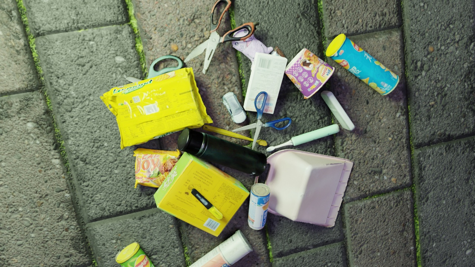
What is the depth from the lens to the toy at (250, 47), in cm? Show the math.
Edges: (238, 30), (270, 53)
Physical span across the view ≈ 10.5 cm
Span in pixels = sqrt((270 - 238)^2 + (53 - 30)^2) = 39 px
Focal length ≈ 340 px
Depth = focal length * physical span / span in pixels = 340 * 10.5 / 39 = 91.5 cm
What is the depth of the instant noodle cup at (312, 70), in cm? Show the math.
Edges: (333, 67), (303, 98)
Physical span across the view ≈ 11.5 cm
Span in pixels = sqrt((333 - 303)^2 + (98 - 67)^2) = 43 px
Depth = focal length * physical span / span in pixels = 340 * 11.5 / 43 = 90.9 cm
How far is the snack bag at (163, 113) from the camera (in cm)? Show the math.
Edges: (115, 119), (200, 96)
Physical span across the view ≈ 22.3 cm
Span in pixels = sqrt((200 - 115)^2 + (119 - 96)^2) = 88 px
Depth = focal length * physical span / span in pixels = 340 * 22.3 / 88 = 86.2 cm
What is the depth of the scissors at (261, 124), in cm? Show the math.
Edges: (232, 131), (267, 98)
Physical span across the view ≈ 13.1 cm
Span in pixels = sqrt((267 - 232)^2 + (131 - 98)^2) = 48 px
Depth = focal length * physical span / span in pixels = 340 * 13.1 / 48 = 92.8 cm
